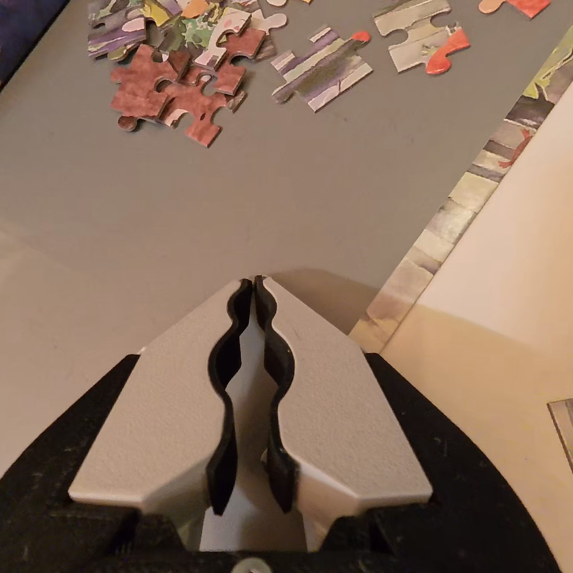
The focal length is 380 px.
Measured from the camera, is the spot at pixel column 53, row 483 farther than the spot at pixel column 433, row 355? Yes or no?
No
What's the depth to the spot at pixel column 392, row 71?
Approximately 17.9 cm
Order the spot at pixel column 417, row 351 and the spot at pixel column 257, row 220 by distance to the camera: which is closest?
The spot at pixel column 417, row 351
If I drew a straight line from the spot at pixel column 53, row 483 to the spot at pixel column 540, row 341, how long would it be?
Approximately 15.3 cm
